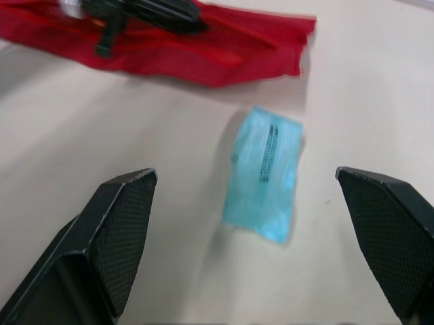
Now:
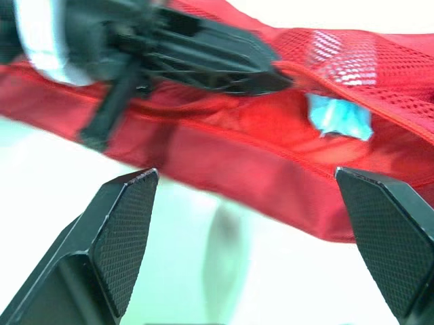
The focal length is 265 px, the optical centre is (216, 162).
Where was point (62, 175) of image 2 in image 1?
[62, 138]
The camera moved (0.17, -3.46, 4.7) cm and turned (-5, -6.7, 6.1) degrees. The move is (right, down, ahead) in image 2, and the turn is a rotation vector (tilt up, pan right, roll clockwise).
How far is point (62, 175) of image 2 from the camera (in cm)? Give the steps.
Same point in image 1: (62, 138)
Lens distortion: small
Without the rotation = (62, 138) rotated by (5, 6.7, -6.1) degrees = (97, 131)
Shift in y = 131 - 175 = -44 px
Pixels from centre = 131 - 162 = -31 px
Depth = (focal length × move down - pixels from centre × move ahead) / shift = (265 × (-3.46) - (-31) × 4.7) / (-44) = (-916.9 - (-145.7)) / (-44) = -771.2 / (-44) = 17.5 cm
